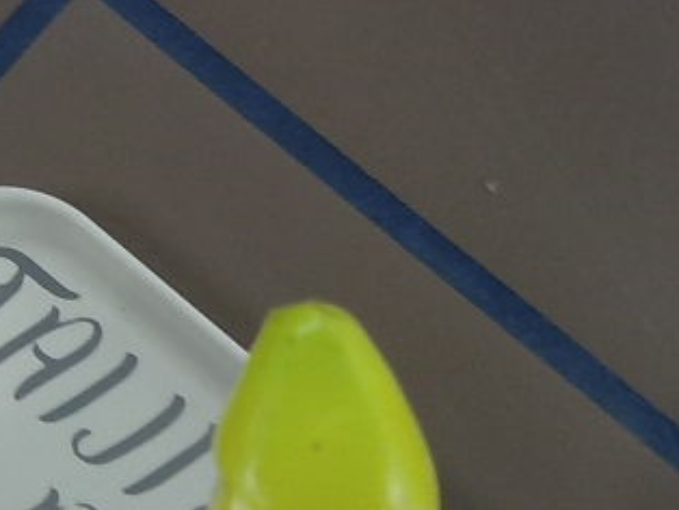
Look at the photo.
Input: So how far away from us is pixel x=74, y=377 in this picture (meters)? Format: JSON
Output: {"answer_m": 0.259}
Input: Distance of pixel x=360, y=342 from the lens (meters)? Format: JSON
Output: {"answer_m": 0.146}
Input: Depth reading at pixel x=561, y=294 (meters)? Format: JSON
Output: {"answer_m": 0.282}
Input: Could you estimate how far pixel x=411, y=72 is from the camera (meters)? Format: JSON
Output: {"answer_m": 0.284}
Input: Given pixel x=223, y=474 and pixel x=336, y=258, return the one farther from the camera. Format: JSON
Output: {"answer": "pixel x=336, y=258"}
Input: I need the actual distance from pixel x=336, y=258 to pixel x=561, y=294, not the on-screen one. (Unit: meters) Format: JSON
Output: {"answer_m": 0.062}
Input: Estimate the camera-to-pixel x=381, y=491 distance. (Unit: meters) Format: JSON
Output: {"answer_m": 0.129}
